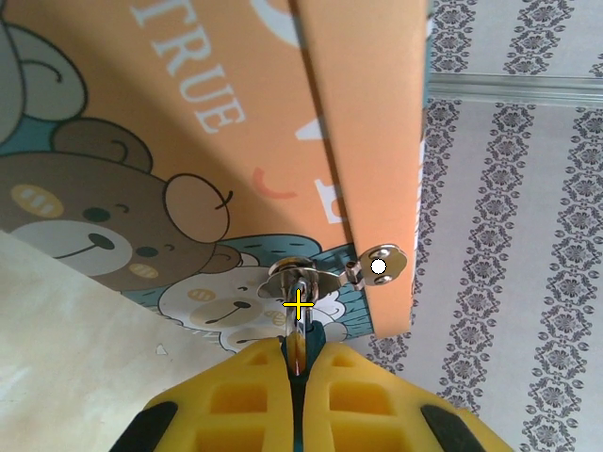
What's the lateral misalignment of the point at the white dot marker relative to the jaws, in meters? It comes to 0.019 metres right.
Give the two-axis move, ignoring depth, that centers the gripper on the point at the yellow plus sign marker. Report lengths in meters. 0.000 metres left and 0.020 metres up, roughly.
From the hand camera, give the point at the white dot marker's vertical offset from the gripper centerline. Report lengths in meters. 0.024 metres up in the wrist view.
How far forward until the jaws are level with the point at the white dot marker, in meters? Approx. 0.008 metres.
